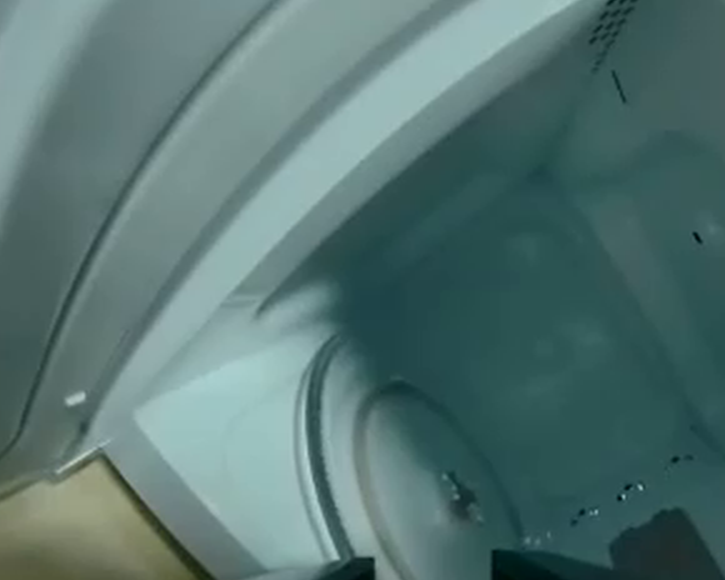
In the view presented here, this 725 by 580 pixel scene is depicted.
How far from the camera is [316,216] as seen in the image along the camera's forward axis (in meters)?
0.093

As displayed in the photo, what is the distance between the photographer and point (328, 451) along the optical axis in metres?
0.150

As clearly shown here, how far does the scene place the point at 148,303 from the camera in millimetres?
80

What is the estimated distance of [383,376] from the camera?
0.757ft

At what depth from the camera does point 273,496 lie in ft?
0.372

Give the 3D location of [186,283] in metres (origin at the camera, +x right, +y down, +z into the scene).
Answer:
(-0.038, -0.002, 0.082)

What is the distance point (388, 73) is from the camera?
2.50 inches

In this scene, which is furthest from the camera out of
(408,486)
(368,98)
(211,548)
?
(408,486)

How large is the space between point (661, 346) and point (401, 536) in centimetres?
24.0

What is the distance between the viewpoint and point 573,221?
0.849ft

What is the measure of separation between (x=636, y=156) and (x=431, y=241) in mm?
155

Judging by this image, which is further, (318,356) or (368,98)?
(318,356)

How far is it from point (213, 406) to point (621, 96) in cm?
17.2

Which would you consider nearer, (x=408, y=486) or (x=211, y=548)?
(x=211, y=548)

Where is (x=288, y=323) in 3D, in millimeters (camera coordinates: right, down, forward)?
(-32, 14, 167)

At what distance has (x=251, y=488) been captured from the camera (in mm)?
110

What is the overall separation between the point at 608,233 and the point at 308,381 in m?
0.224

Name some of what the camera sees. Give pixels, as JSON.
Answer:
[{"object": "clear round glass turntable plate", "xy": [413, 481]}]
